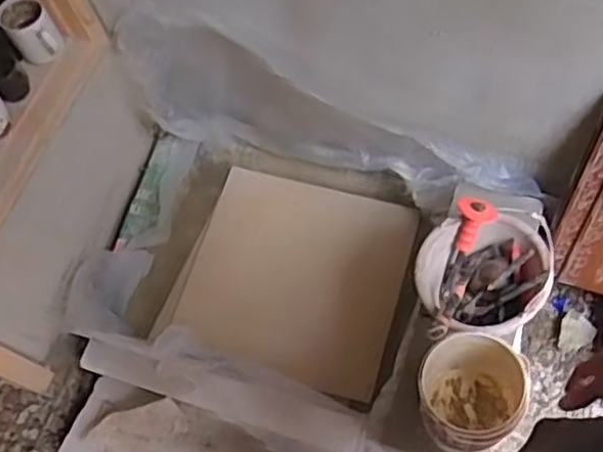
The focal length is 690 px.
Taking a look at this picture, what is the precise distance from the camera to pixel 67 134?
1.482 meters

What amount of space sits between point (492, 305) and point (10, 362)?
3.252 feet

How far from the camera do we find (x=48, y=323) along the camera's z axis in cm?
156.8

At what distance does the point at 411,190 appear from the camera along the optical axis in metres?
1.744

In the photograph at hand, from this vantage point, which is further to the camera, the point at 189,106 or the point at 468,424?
the point at 189,106

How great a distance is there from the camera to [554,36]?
3.999 feet

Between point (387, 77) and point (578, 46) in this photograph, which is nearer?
point (578, 46)

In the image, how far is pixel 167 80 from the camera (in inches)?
64.27

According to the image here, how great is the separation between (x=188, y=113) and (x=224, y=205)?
33.9 cm

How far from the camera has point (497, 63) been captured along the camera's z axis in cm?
133.4

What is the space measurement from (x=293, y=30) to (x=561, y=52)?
0.551 metres

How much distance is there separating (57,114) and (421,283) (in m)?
0.791

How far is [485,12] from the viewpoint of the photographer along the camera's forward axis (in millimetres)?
1230

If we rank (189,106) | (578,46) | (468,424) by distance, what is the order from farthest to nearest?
(189,106) → (468,424) → (578,46)

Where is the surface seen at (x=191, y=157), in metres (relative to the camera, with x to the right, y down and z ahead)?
(-0.274, -0.172, 1.836)

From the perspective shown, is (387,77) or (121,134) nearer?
(387,77)

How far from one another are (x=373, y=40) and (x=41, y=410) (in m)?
1.168

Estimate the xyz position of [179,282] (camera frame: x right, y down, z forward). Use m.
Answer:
(-0.322, 0.155, 1.913)

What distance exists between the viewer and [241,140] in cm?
185.6

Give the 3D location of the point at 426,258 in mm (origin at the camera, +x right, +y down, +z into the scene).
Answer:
(246, 63, 1337)

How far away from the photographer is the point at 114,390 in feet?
5.459

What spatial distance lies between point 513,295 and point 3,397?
1.238 m

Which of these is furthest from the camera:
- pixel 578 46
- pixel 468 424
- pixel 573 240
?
pixel 573 240
